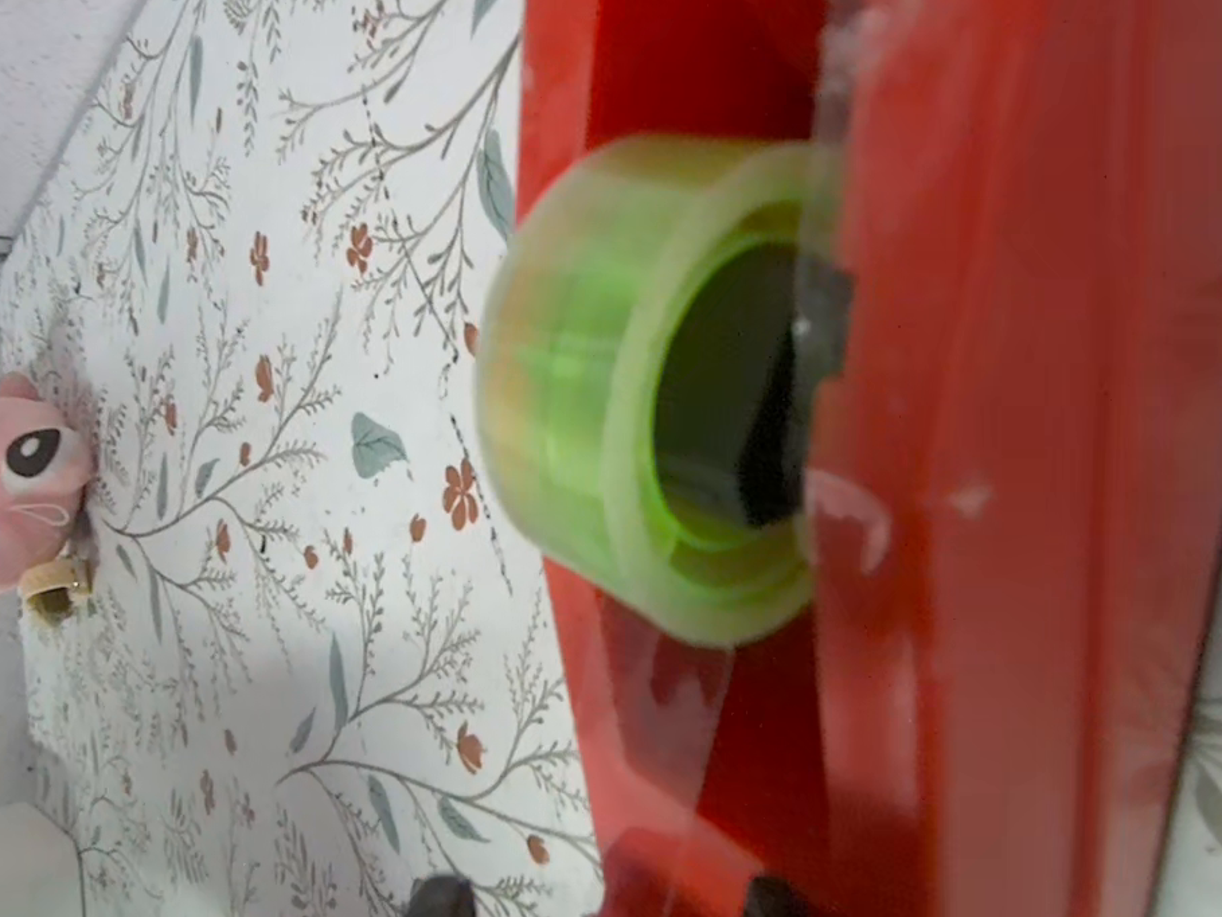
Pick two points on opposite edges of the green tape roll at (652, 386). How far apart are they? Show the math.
Real size ≈ 2.7 cm
Opposite edges: (477, 378), (798, 397)
Size in pixels = √((798 - 477)² + (397 - 378)²) = 322 px
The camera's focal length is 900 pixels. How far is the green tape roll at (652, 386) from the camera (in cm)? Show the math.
Distance from the camera = focal length · real size / size in pixels = 900 · 2.7 / 322 = 7.5 cm
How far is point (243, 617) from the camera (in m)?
0.34
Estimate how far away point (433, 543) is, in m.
0.24
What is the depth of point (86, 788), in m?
0.54
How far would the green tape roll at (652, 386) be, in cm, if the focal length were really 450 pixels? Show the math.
Distance from the camera = focal length · real size / size in pixels = 450 · 2.7 / 322 = 3.8 cm
